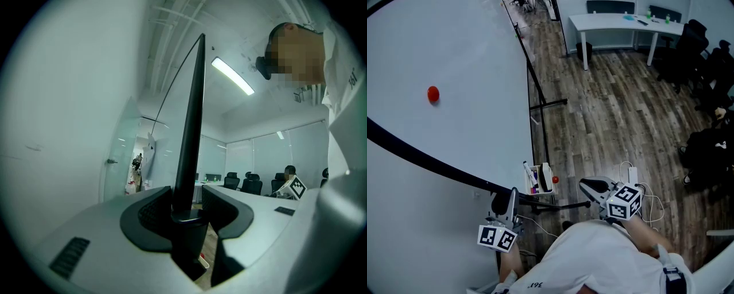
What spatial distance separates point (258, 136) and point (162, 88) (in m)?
3.432

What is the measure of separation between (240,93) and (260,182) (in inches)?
104.53

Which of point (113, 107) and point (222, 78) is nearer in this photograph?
point (113, 107)

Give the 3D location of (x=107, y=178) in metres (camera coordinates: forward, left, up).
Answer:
(1.117, 1.286, -0.557)

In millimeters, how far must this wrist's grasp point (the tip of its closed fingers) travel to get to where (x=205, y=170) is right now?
2979

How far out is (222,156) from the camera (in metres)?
3.276

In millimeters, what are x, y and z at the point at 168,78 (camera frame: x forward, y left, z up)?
(2164, 468, 1950)

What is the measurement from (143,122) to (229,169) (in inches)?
136.48

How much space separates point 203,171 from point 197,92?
2976mm

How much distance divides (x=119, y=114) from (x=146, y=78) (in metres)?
1.662

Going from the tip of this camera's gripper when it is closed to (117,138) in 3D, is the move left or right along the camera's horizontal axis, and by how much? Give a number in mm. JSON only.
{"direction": "left", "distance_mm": 1231}

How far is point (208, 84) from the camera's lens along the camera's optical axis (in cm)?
215.3

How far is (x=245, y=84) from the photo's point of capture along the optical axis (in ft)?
4.293

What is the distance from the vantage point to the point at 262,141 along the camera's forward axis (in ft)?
7.144

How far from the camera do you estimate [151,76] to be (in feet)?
6.263

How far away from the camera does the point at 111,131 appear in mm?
1153

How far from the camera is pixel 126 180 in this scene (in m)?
2.046

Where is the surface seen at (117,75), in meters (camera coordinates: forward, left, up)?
(0.810, 0.904, 0.950)

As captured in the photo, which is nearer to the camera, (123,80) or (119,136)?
(123,80)

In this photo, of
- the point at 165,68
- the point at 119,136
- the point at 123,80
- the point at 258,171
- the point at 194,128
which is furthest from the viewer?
the point at 258,171

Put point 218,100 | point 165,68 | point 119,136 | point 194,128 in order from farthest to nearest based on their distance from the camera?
point 218,100, point 165,68, point 119,136, point 194,128

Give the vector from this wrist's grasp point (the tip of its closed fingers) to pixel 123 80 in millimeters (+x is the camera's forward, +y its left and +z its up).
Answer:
(910, 975, 1083)

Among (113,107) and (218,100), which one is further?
(218,100)

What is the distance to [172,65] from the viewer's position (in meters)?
1.731

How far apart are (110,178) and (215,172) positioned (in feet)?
10.157

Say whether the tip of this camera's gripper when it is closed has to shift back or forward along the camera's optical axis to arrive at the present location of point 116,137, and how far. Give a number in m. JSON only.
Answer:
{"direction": "forward", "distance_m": 1.208}

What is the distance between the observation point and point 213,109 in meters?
3.380
